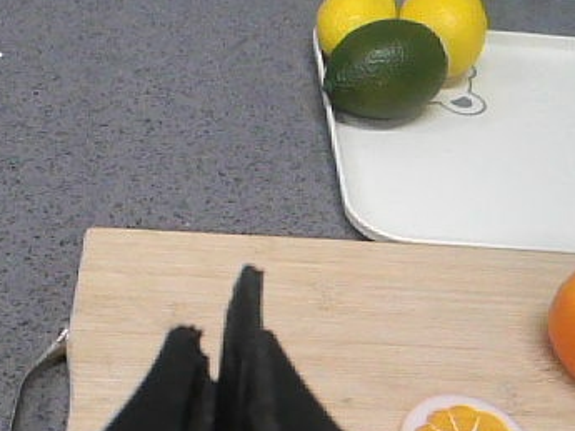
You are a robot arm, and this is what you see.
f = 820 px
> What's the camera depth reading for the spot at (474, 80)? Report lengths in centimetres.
I'd estimate 63.2 centimeters.
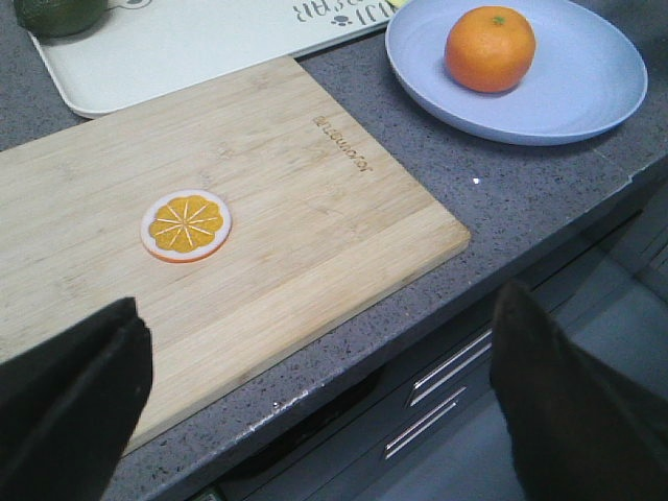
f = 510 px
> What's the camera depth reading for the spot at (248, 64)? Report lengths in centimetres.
I'd estimate 46.7 centimeters.
